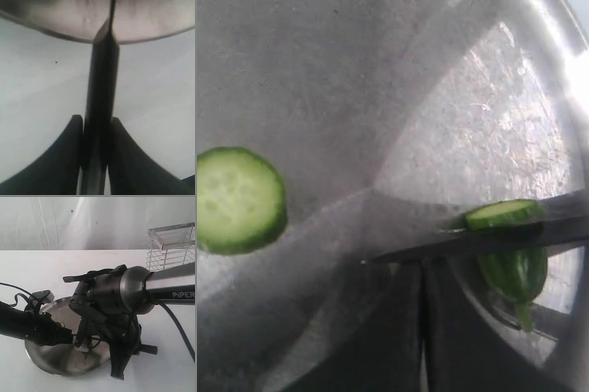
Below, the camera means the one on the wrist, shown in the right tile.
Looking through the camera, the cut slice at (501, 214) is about 14.6 cm away.
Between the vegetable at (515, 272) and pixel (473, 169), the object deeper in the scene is pixel (473, 169).
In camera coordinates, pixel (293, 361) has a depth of 11.4 cm.
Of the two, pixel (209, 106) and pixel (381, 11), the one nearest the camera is pixel (209, 106).
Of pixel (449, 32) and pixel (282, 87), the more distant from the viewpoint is pixel (449, 32).
